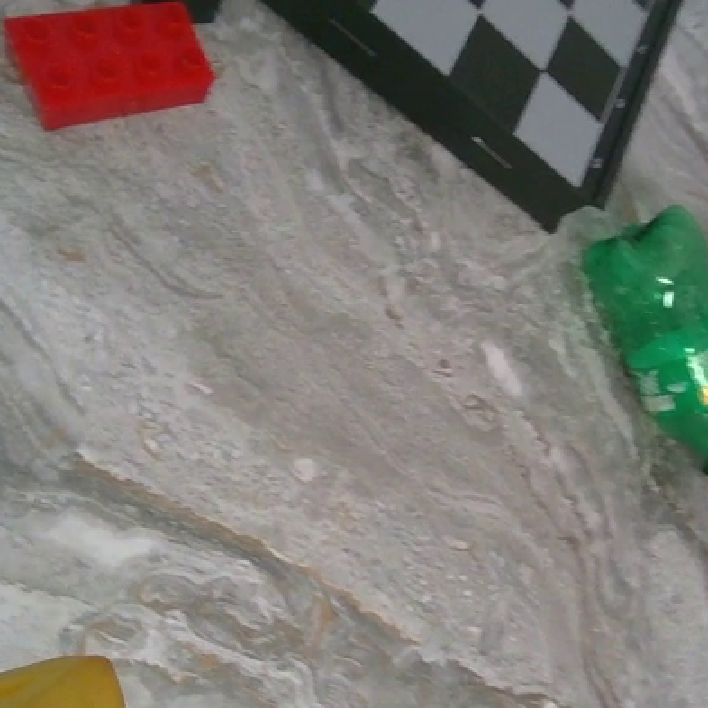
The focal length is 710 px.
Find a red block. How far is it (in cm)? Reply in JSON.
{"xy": [110, 63], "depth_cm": 25.5}
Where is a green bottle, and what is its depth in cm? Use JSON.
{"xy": [678, 346], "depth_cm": 35.5}
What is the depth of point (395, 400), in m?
0.326
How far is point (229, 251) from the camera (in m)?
0.292
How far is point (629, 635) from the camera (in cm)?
38.9
